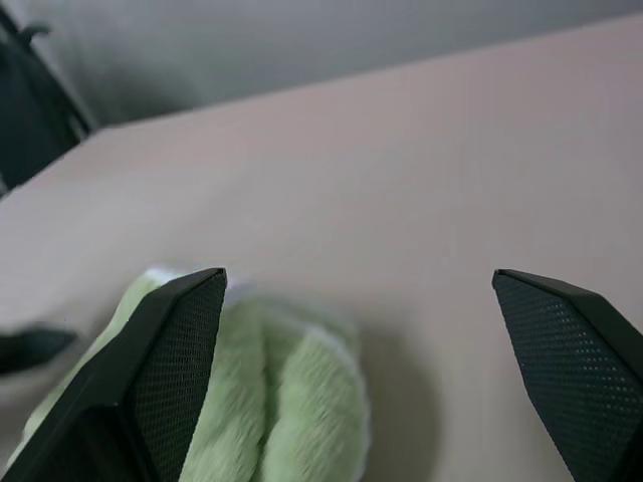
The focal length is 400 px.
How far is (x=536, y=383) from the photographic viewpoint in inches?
3.30

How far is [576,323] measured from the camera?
7.0cm

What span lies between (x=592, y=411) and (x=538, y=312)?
2.1 centimetres

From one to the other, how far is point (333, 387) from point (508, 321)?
67 millimetres

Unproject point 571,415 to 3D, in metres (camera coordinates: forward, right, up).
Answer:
(0.072, 0.047, -0.032)

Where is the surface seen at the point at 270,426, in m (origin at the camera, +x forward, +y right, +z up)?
(0.135, -0.016, -0.064)

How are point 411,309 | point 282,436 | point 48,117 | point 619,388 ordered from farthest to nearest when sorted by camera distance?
point 48,117
point 411,309
point 282,436
point 619,388

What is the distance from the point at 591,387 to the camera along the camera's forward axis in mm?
67

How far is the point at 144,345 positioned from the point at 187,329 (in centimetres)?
1.4

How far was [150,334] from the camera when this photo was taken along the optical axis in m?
0.07

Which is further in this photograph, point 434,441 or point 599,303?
point 434,441

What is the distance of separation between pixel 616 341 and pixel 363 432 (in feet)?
0.32

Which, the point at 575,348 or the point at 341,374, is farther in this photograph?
the point at 341,374

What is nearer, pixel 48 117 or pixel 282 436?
pixel 282 436

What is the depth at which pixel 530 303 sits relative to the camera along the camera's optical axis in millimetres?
86

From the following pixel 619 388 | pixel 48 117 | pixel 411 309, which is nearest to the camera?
pixel 619 388

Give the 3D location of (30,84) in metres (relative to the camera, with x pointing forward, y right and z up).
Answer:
(0.825, -0.602, 0.329)

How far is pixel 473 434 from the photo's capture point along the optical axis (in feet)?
0.47

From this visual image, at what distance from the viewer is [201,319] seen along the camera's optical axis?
8.6 centimetres

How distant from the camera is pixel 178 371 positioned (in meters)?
0.07

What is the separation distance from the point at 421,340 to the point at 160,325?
0.453 ft

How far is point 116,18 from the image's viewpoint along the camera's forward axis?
82.8cm
